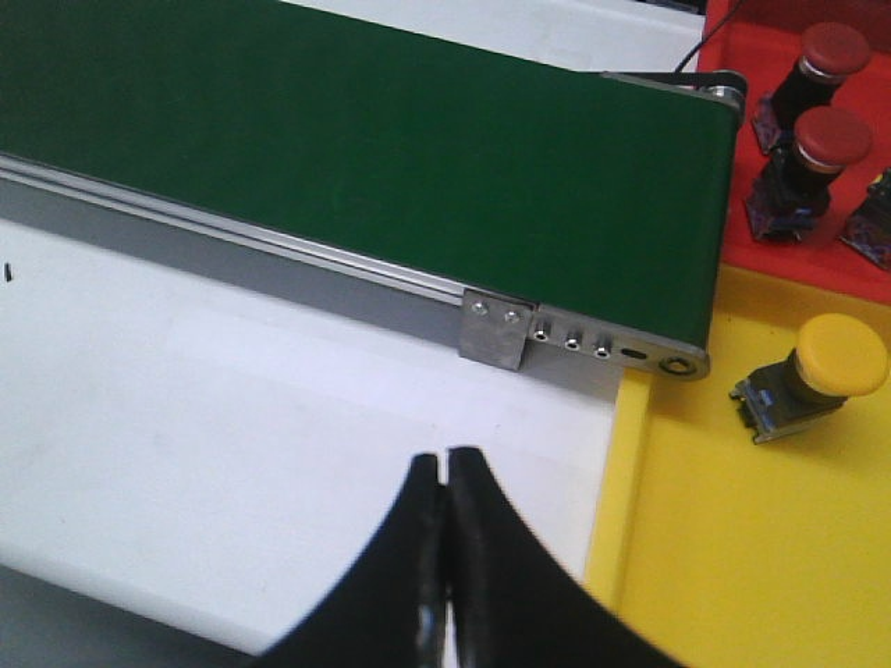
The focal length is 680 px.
Does the yellow button at pixel x=842, y=355 fall inside the left half of the frame?
1) no
2) yes
-> 1)
If this photo were flipped upside down, would the red button at pixel x=833, y=48 appear above the yellow button at pixel x=842, y=355?
1) no
2) yes
-> 1)
If the image is covered over from the bottom upward, is the yellow button at pixel x=842, y=355 hidden before the red button at pixel x=833, y=48?
1) yes
2) no
-> 1)
After spinning the image half a turn, is the yellow tray at pixel x=741, y=553 on the left-hand side?
1) no
2) yes
-> 2)
